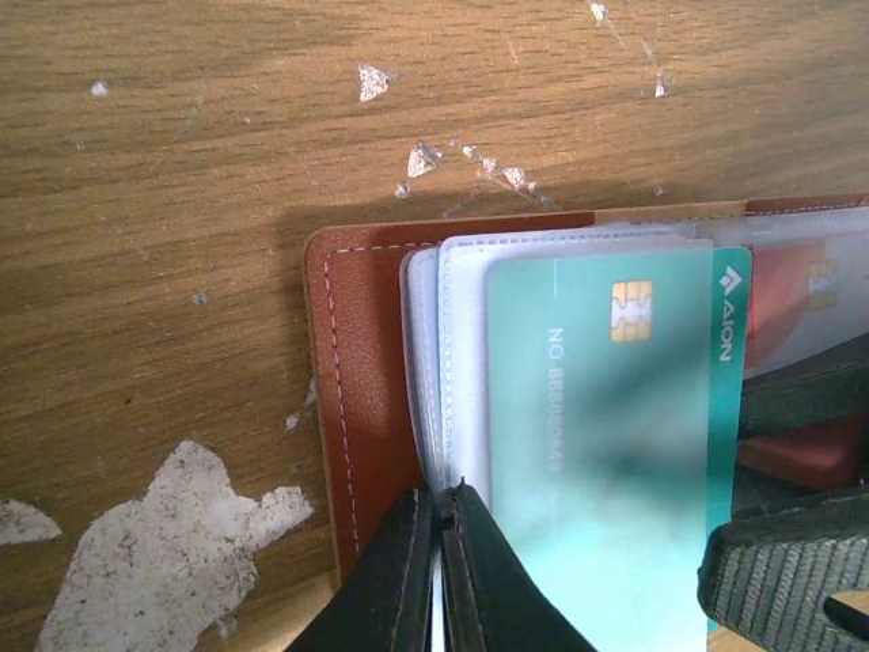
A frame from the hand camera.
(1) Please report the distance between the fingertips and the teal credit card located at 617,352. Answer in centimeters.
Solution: ~4.5 cm.
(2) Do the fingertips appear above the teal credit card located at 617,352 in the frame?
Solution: No.
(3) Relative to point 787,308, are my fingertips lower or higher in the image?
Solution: Lower.
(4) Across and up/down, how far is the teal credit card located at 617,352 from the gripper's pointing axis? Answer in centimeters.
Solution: 3.3 cm to the right, then 2.6 cm up.
